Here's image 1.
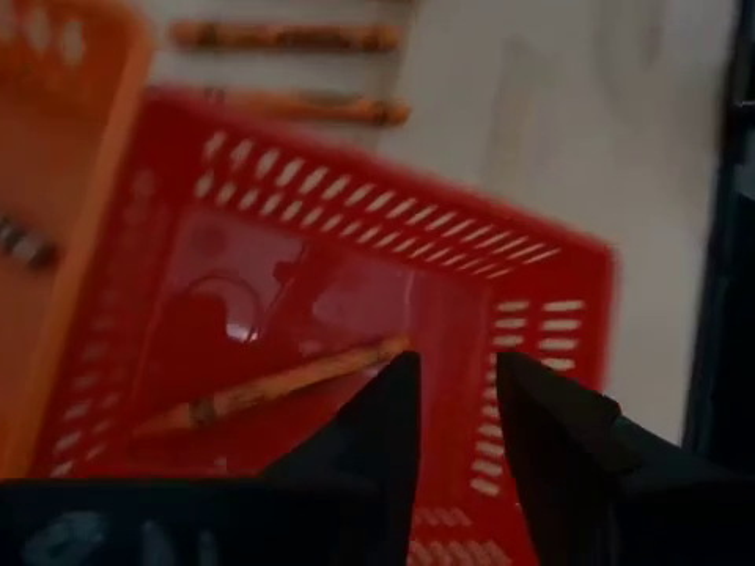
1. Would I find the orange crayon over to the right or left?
left
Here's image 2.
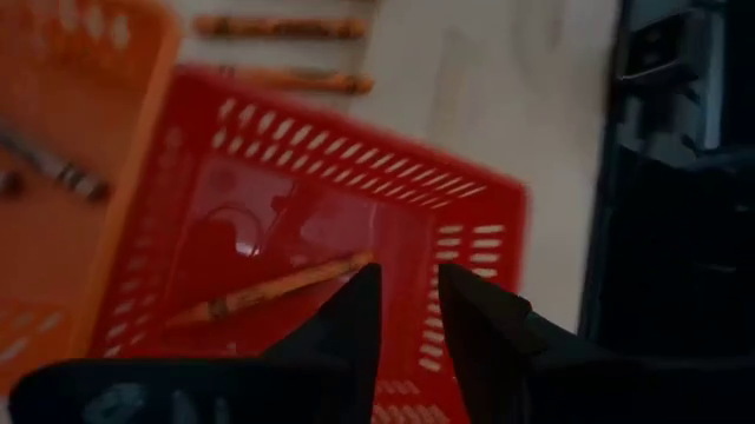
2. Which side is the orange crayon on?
left
